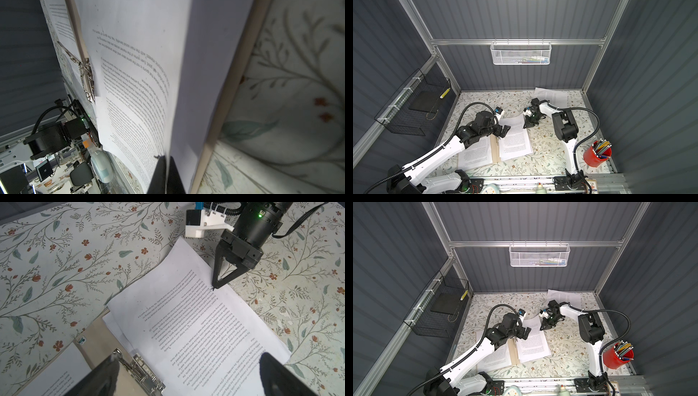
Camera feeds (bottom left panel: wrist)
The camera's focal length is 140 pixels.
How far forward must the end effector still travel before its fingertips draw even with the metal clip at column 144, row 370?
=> 89mm
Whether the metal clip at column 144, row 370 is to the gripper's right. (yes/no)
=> no
